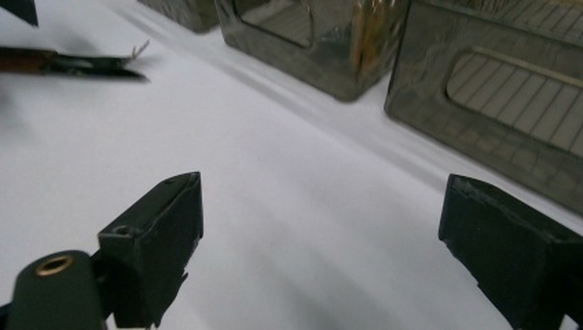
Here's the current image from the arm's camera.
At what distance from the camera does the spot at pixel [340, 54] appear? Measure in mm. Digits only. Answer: 190
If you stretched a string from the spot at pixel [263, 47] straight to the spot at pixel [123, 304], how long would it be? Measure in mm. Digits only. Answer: 218
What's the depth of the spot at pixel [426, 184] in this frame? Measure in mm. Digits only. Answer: 167
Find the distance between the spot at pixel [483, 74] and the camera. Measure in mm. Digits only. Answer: 222
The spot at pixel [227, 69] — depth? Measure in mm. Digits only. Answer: 255
